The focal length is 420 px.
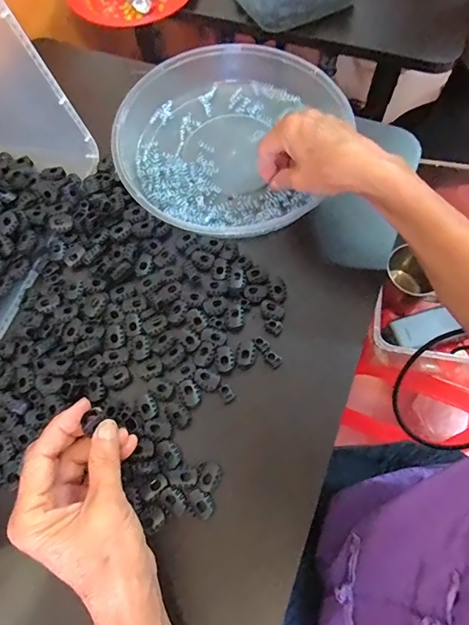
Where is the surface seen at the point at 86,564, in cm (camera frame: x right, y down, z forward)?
(-8.2, 13.9, 23.3)

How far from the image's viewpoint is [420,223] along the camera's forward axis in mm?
323

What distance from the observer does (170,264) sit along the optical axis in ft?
1.282

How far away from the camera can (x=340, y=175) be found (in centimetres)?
33.2

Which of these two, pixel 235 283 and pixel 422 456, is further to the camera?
pixel 422 456

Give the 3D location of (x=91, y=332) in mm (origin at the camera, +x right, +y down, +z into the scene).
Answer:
(-124, 18, 366)

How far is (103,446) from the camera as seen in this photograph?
10.49 inches

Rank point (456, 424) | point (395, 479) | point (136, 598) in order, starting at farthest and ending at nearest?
point (456, 424) > point (395, 479) > point (136, 598)

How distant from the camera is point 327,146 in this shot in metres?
0.333

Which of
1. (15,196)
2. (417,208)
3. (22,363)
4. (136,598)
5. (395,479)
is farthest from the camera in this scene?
(395,479)

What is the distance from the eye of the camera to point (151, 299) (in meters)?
0.374

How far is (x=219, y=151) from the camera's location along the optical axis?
1.452ft

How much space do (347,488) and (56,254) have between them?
1.258 ft

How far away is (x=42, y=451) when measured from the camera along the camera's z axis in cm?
25.3

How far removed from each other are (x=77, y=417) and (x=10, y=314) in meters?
0.157

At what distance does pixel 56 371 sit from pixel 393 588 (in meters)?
0.322

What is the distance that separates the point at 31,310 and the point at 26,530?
0.198 m

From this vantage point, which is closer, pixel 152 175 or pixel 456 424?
pixel 152 175

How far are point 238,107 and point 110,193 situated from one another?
0.576ft

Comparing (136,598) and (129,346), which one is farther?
(129,346)

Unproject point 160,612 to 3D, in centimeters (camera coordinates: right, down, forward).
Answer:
(-4.3, 17.5, 24.6)

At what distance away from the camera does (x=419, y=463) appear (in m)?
0.458

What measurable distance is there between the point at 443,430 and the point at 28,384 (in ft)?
3.011
